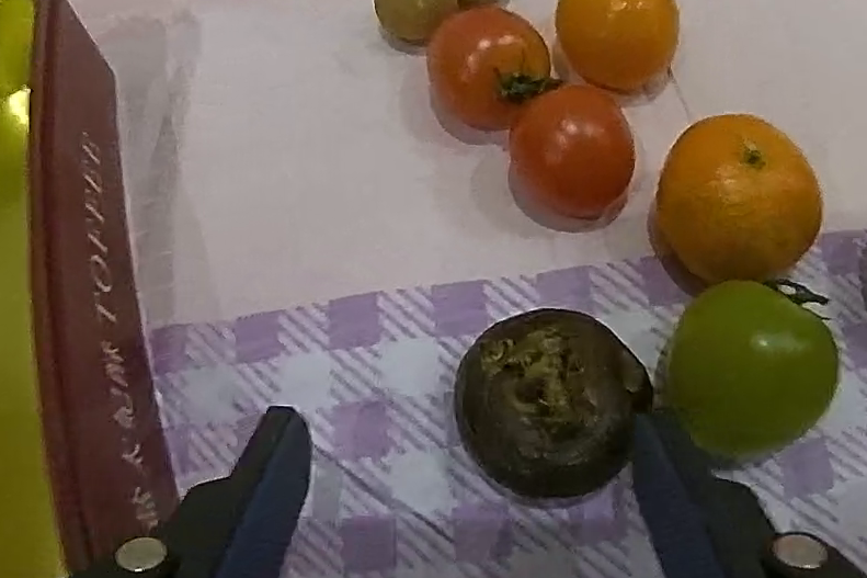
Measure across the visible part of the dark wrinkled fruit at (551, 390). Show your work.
Real span: about 3.9 cm
Opposite edges: (513, 493), (580, 313)
Span in pixels = sqrt((580 - 513)^2 + (493 - 313)^2) = 192 px
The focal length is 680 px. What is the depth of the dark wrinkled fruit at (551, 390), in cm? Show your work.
Distance from the camera = focal length * real span / span in pixels = 680 * 3.9 / 192 = 13.8 cm
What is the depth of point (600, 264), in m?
0.165
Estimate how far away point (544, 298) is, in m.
0.161
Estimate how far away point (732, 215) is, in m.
0.139
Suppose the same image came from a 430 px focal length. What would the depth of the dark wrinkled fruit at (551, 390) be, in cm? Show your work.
Distance from the camera = focal length * real span / span in pixels = 430 * 3.9 / 192 = 8.7 cm
